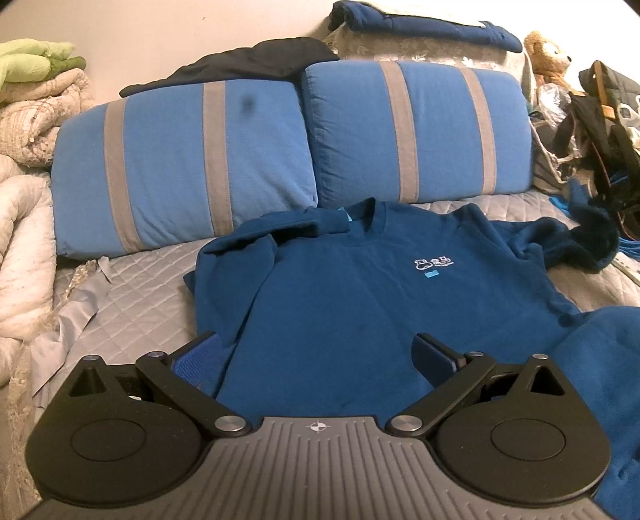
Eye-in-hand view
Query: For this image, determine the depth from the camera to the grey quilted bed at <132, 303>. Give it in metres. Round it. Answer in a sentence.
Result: The depth is 0.40 m.
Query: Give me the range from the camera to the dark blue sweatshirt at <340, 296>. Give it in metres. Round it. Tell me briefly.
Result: Maybe 0.35 m.
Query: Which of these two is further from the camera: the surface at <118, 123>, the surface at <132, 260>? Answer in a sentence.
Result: The surface at <132, 260> sits farther back.
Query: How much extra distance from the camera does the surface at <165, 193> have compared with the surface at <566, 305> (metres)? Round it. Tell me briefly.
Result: Around 0.19 m, I think.
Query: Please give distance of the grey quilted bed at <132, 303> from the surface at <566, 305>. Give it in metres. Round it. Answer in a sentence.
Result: My estimate is 0.63 m.
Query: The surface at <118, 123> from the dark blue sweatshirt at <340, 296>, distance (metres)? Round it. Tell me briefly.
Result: 0.51 m or so.
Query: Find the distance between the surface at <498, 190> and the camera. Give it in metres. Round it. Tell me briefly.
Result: 0.60 m.
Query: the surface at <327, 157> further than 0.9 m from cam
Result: No
